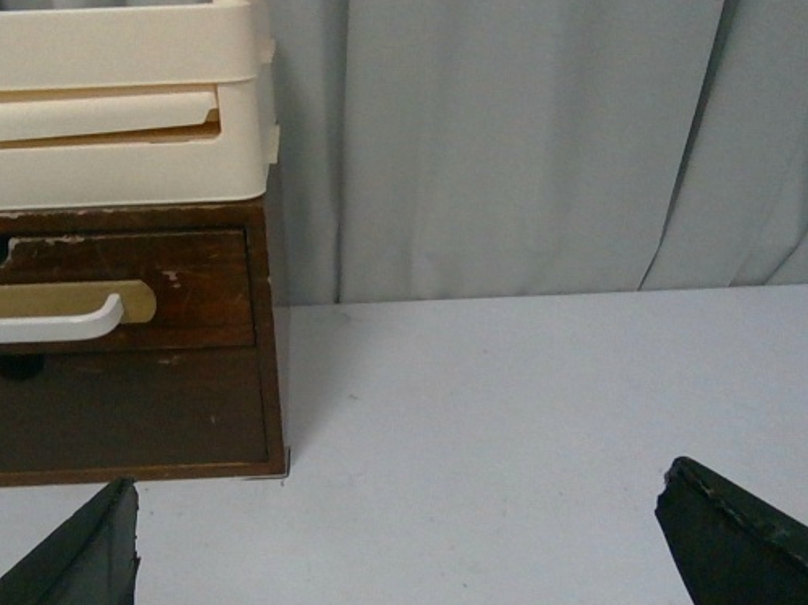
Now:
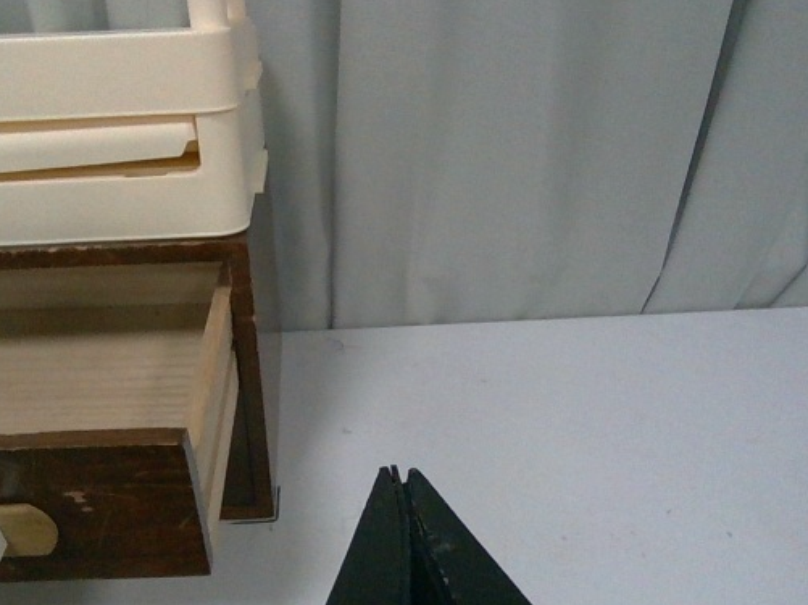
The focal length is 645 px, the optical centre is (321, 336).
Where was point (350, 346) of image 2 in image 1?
[356, 319]
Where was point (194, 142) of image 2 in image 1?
[215, 110]
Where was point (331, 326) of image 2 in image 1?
[338, 301]
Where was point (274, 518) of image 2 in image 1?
[286, 475]
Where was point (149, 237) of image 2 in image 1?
[171, 201]
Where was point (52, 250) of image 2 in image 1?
[80, 213]
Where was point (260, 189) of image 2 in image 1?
[274, 160]
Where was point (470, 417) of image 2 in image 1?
[471, 385]
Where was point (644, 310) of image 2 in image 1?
[641, 287]
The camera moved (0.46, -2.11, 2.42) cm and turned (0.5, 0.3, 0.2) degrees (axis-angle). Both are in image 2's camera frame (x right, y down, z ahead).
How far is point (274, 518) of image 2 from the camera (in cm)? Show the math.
Match in image 1: (286, 475)
Lens distortion: small
Without the rotation = (286, 475) rotated by (-0.5, -0.3, -0.2) degrees = (283, 481)
Disparity in y = 481 − 518 = -37 px
Pixels from centre = 481 − 336 = 145 px
Depth = (focal length × move down − pixels from centre × move ahead) ÷ disparity = (645 × (-2.11) − 145 × 2.42) ÷ (-37) = (-1360.95 − 350.9) ÷ (-37) = -1711.85 ÷ (-37) = 46.3 cm
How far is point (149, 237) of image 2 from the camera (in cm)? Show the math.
Match in image 1: (171, 201)
Lens distortion: small
Without the rotation = (171, 201) rotated by (-0.5, -0.3, -0.2) degrees = (167, 207)
Disparity in y = 207 − 237 = -30 px
Pixels from centre = 207 − 336 = -129 px
Depth = (focal length × move down − pixels from centre × move ahead) ÷ disparity = (645 × (-2.11) − (-129) × 2.42) ÷ (-30) = (-1360.95 − (-312.18)) ÷ (-30) = -1048.77 ÷ (-30) = 35.0 cm
